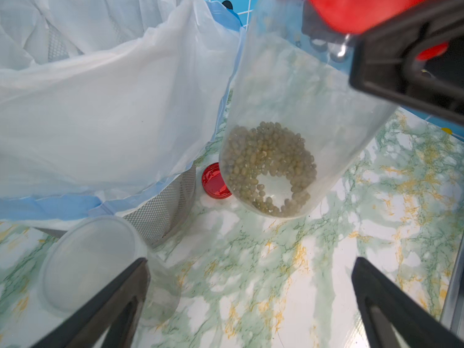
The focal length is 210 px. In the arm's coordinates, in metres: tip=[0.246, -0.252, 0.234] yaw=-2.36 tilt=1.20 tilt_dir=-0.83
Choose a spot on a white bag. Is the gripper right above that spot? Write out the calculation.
White bag: at (36, 105)
Spot straight below the gripper: (228, 319)
Error right in the image ≈ -0.098 m
Error up in the image ≈ 0.049 m
Image right, in the arm's axes = (cos(yaw), sin(yaw)) = (cos(-2.36), sin(-2.36)) = (-0.710, -0.704)
Image up, in the arm's axes = (-sin(yaw), cos(yaw)) = (0.704, -0.710)
Move = error right × image right + error up × image up = -0.098 × (-0.710, -0.704) + 0.049 × (0.704, -0.710) = (0.104, 0.034) m
Target = tip + move = (0.246, -0.252) + (0.104, 0.034) = (0.350, -0.218) m
Length of the move = √(0.104² + 0.034²) = 0.109 m
Lined up (within 0.02 m)? 0.109 ≥ 0.02, so no
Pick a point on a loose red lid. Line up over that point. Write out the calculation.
Loose red lid: at (214, 182)
Spot straight below the gripper: (228, 319)
Error right in the image ≈ -0.035 m
Error up in the image ≈ 0.181 m
Image right, in the arm's axes = (cos(yaw), sin(yaw)) = (cos(-2.36), sin(-2.36)) = (-0.710, -0.704)
Image up, in the arm's axes = (-sin(yaw), cos(yaw)) = (0.704, -0.710)
Move = error right × image right + error up × image up = -0.035 × (-0.710, -0.704) + 0.181 × (0.704, -0.710) = (0.152, -0.104) m
Target = tip + move = (0.246, -0.252) + (0.152, -0.104) = (0.398, -0.356) m
Length of the move = √(0.152² + (-0.104)²) = 0.184 m
Lined up to begin with (within 0.02 m)? 0.184 ≥ 0.02, so no
